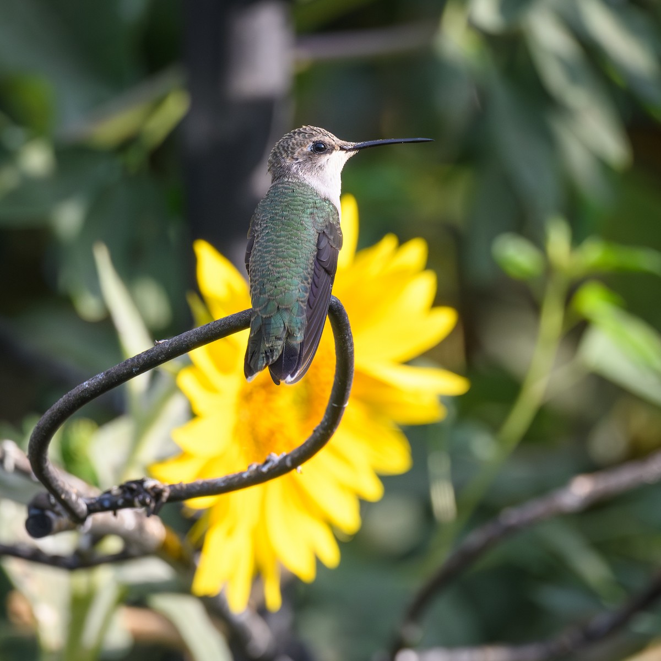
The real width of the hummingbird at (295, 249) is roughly 2 cm.
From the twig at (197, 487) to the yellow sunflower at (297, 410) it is 6 cm.
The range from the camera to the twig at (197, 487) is 27 cm.
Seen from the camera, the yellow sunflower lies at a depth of 33 cm.
